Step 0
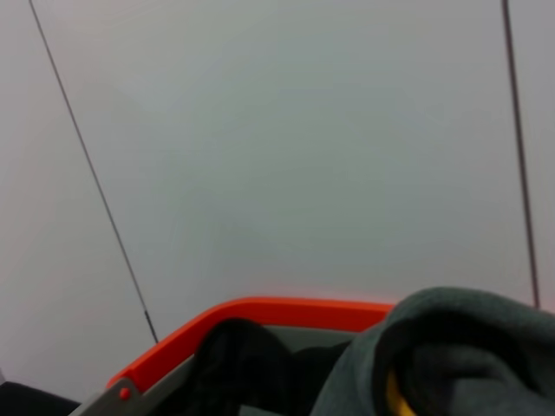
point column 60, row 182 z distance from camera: 0.554 m
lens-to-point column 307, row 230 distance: 0.412 m
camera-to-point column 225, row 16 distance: 0.375 m
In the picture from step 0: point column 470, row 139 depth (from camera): 0.323 m
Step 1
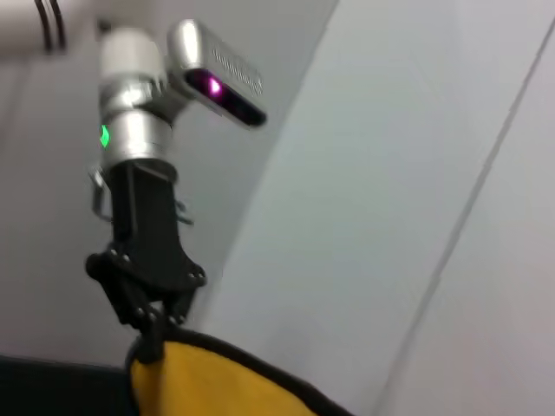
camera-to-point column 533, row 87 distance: 0.588 m
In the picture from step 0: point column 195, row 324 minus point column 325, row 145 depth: 0.104 m
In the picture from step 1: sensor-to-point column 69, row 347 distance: 0.831 m
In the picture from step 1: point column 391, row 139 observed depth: 0.711 m
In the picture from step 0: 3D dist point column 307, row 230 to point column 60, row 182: 0.293 m
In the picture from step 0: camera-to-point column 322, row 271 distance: 0.422 m
